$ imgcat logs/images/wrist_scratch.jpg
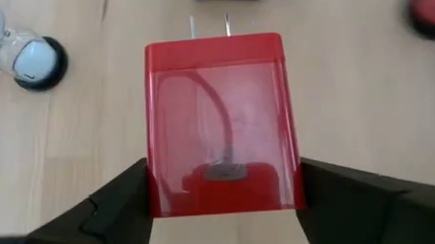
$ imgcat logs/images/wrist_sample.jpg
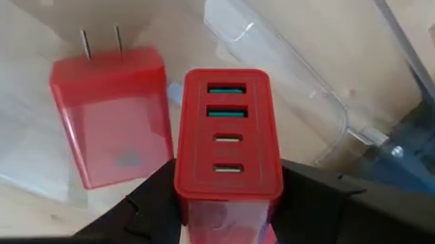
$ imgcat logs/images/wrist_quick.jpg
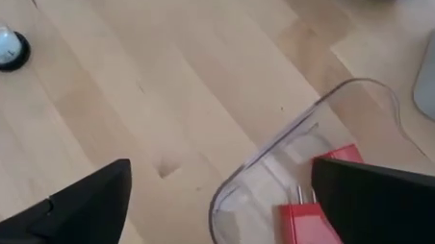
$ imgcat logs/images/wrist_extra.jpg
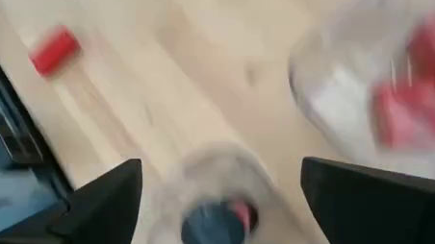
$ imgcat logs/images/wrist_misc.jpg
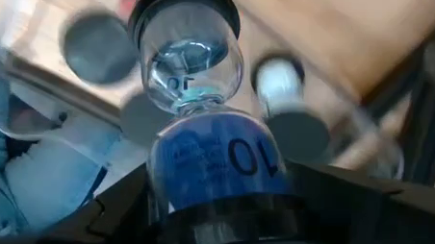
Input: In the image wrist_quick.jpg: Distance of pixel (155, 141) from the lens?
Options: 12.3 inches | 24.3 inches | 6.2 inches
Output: 12.3 inches
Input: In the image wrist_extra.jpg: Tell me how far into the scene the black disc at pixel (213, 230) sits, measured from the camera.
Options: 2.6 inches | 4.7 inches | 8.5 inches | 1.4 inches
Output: 8.5 inches
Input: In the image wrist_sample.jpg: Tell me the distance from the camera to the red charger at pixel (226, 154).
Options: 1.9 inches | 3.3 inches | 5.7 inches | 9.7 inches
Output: 3.3 inches
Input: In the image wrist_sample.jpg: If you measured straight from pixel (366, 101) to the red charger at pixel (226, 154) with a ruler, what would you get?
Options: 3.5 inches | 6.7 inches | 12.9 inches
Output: 6.7 inches
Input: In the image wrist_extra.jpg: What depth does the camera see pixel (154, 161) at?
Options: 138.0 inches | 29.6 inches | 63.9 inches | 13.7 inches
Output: 13.7 inches
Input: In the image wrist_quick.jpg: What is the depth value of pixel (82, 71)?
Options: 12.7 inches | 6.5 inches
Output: 12.7 inches
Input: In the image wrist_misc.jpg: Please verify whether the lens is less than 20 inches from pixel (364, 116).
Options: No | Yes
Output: Yes
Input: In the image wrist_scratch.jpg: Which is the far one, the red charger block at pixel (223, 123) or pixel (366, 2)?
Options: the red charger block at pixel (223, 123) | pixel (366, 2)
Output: pixel (366, 2)
